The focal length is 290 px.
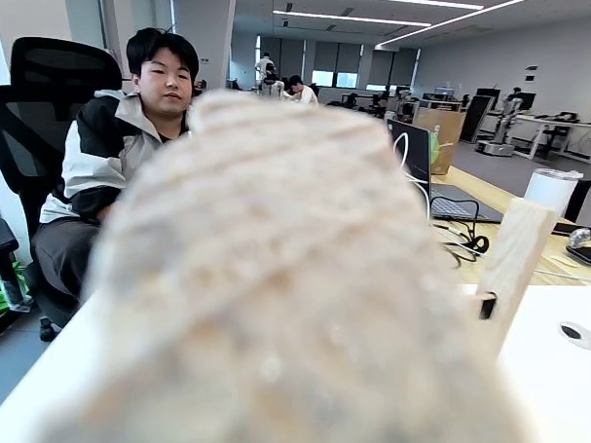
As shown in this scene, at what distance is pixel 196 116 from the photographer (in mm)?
119

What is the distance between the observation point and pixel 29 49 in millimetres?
905

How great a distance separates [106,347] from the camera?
2.48 inches

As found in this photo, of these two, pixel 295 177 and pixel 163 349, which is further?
pixel 295 177

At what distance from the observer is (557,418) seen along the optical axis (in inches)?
13.61

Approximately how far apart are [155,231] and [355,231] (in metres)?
0.056

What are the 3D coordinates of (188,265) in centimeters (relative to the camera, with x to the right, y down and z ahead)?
(-2.7, 1.1, 7.4)

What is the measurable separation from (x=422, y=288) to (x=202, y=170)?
7.3 centimetres

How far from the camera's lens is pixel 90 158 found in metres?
0.872

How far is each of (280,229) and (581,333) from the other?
64.7 cm

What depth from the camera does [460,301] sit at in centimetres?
7.8

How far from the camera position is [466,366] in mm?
65

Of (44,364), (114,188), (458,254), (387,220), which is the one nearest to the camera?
(387,220)

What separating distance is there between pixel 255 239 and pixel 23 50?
129.2cm

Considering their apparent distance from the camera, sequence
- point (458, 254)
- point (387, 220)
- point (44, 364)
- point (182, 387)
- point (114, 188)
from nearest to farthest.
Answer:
point (182, 387)
point (387, 220)
point (44, 364)
point (458, 254)
point (114, 188)

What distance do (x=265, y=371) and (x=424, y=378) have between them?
0.109 feet

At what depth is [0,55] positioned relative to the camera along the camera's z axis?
3.459ft

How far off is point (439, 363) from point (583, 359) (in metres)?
0.562

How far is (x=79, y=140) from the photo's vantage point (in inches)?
35.51

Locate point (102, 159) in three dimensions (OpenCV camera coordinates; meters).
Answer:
(-0.575, -0.185, 0.874)

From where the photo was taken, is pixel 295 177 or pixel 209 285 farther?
pixel 295 177

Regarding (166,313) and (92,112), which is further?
(92,112)

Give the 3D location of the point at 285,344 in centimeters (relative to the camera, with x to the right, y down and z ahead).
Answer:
(-0.2, 2.6, 6.3)
